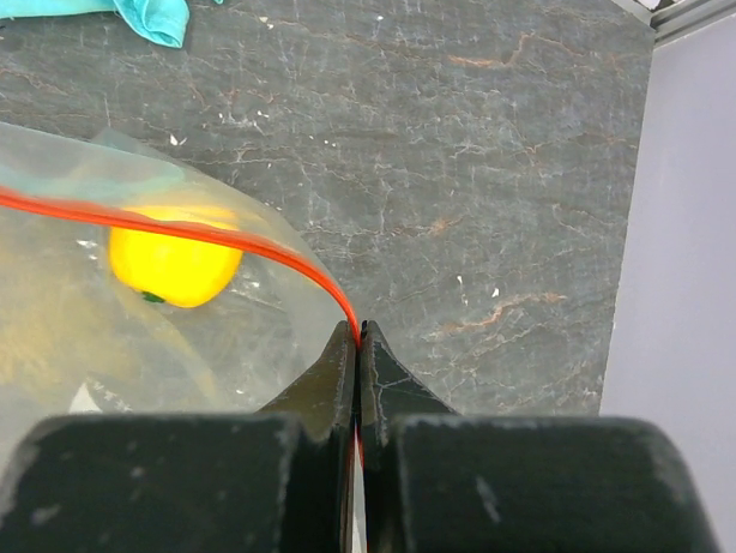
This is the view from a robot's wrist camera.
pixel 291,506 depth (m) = 0.038
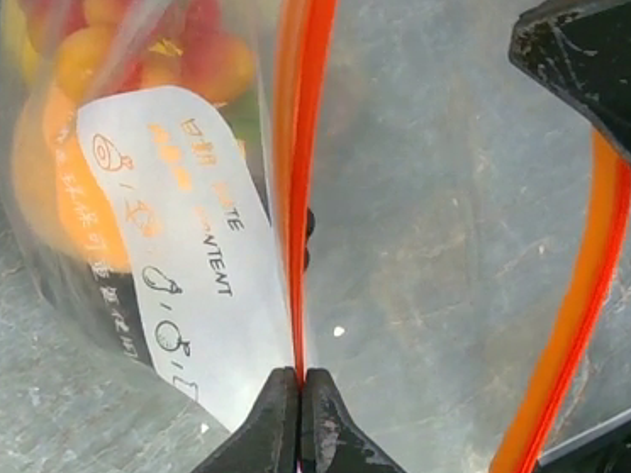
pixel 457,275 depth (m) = 0.429
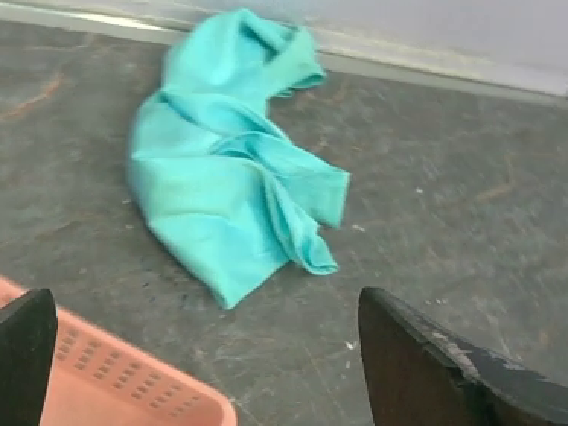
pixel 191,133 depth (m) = 0.501
